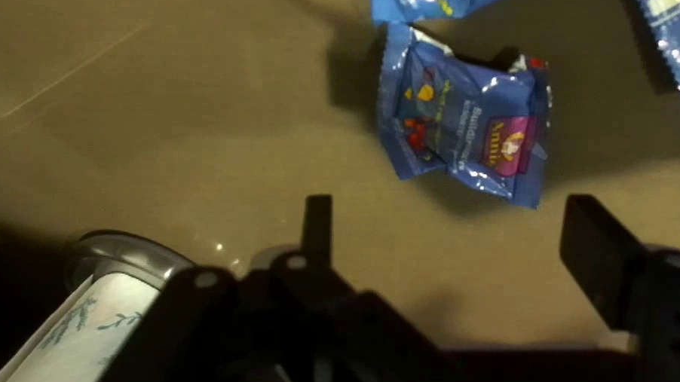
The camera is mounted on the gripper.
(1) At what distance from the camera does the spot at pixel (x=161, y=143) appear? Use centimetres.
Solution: 32.9 cm
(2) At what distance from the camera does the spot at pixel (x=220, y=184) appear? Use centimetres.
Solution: 33.4 cm
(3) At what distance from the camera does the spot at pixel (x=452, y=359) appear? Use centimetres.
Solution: 8.6 cm
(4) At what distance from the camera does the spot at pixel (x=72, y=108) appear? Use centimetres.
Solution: 34.1 cm
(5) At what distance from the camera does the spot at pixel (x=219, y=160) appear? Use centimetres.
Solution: 31.9 cm
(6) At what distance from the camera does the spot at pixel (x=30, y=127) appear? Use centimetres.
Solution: 37.5 cm
